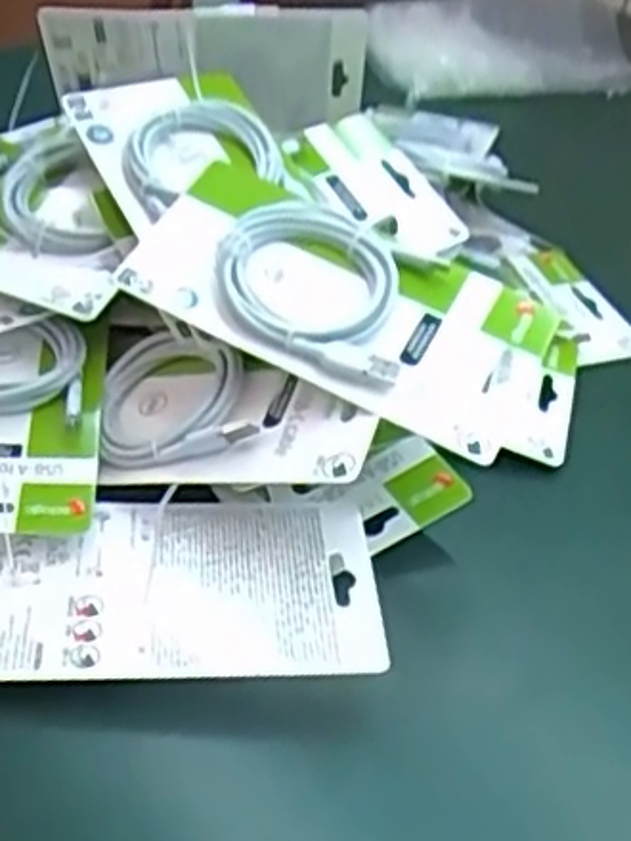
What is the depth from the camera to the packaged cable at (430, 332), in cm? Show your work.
Edge pixels: (139, 238), (568, 442)
Actual size parallel to the image plane ~ 20.8 cm
Apparent size = sqrt((568 - 139)**2 + (442 - 238)**2) = 475 px
Focal length ~ 1120 px
Depth = focal length * actual size / apparent size = 1120 * 20.8 / 475 = 49.0 cm
